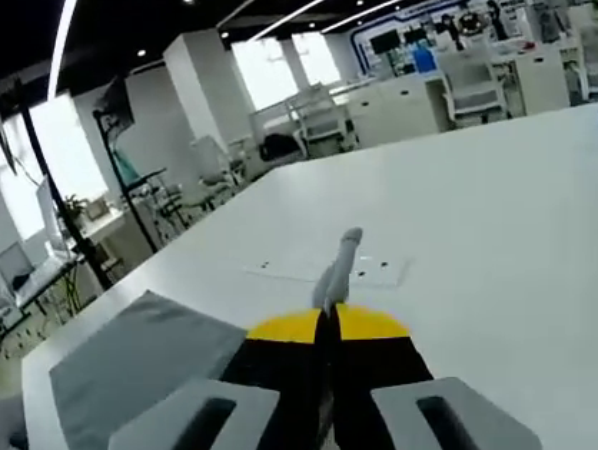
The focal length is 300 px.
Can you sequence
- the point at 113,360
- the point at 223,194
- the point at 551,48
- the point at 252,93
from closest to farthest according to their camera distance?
the point at 113,360, the point at 551,48, the point at 223,194, the point at 252,93

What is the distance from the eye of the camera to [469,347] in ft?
0.789

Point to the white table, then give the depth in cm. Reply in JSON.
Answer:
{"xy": [532, 254], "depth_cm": 28.6}

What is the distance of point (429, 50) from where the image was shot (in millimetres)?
2640

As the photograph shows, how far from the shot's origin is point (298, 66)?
5.384 meters

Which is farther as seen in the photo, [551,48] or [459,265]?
[551,48]

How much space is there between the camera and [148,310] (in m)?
0.562

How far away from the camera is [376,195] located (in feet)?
2.053

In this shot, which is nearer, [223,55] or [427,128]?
[427,128]

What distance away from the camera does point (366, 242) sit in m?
0.487

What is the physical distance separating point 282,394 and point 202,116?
475.3 cm

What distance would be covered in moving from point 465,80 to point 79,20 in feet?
14.054

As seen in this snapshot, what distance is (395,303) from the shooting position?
344 mm

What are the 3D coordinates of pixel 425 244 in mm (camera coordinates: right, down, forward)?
(181, 32, 413)

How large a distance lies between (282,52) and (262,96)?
114.1 cm

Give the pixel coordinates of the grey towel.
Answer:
(341, 264)

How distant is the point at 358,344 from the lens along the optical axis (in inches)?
3.60

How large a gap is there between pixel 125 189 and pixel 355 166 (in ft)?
5.453

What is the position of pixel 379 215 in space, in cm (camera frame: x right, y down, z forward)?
(14.9, -1.5, 54.7)
